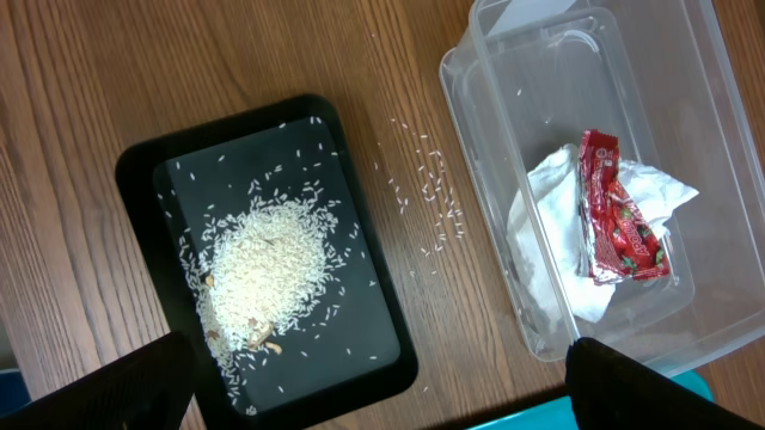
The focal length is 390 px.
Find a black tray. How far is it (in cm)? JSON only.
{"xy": [330, 381], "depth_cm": 36.9}
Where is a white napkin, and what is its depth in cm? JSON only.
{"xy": [660, 192], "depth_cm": 34.4}
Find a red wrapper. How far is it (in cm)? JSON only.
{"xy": [623, 252], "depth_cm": 33.2}
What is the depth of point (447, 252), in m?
0.380
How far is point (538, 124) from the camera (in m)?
0.382
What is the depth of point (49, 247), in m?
0.341
